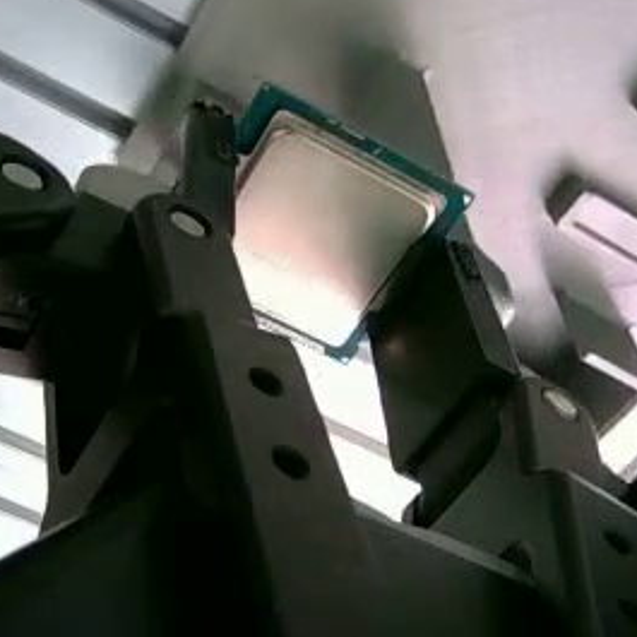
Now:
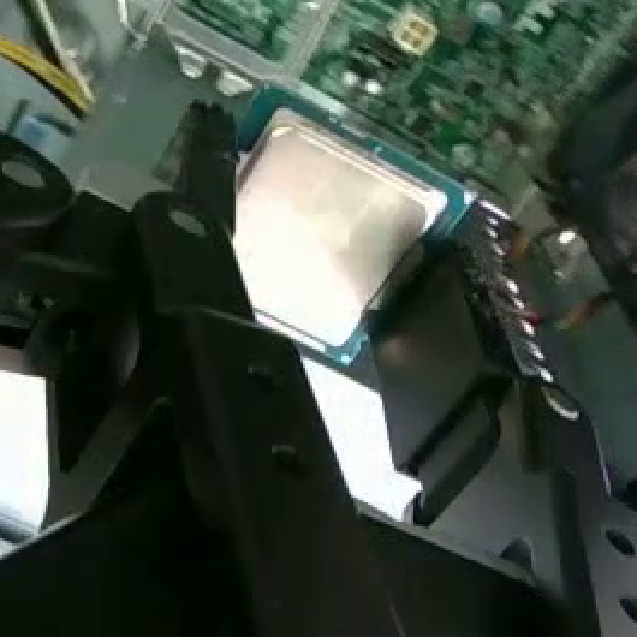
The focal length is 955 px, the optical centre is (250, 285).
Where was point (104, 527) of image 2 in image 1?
on the gripper
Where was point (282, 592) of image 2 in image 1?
on the gripper
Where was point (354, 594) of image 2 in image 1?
on the gripper
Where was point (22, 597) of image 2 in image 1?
on the gripper
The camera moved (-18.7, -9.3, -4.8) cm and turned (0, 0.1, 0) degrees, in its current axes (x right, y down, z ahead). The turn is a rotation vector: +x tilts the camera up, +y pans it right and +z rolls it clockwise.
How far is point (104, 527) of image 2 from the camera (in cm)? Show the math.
Same point in image 1: it moves with the camera, so can't triangulate
Depth by eye ≈ 7.4 cm
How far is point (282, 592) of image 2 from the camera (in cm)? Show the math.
Same point in image 1: it moves with the camera, so can't triangulate
Depth by eye ≈ 6.6 cm
